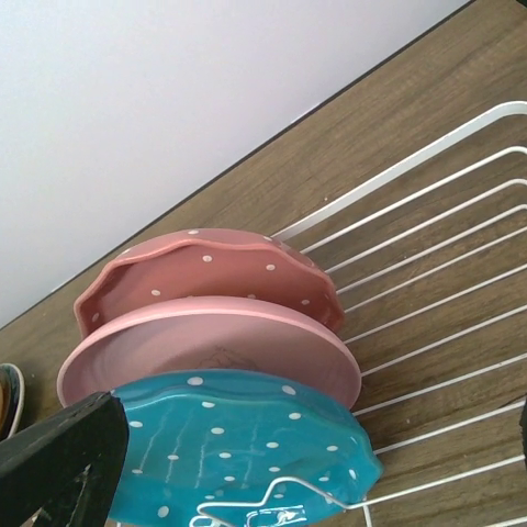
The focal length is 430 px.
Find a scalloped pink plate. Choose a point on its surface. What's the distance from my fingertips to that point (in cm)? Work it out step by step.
Where the fingertips would meet: at (323, 418), depth ≈ 9.5 cm
Scalloped pink plate: at (198, 262), depth ≈ 27.9 cm
Forward = object depth - fingertip depth = 27.9 - 9.5 = 18.4 cm
Right of the fingertips ≈ -7.8 cm
Down from the fingertips ≈ -3.5 cm
Distance = sqrt(forward^2 + right^2 + down^2) = sqrt(18.4^2 + (-7.8)^2 + (-3.5)^2) = 20.3 cm
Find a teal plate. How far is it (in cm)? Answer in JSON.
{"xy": [216, 433], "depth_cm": 23.8}
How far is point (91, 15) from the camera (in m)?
0.484
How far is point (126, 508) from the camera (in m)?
0.276
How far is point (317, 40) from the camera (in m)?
0.564
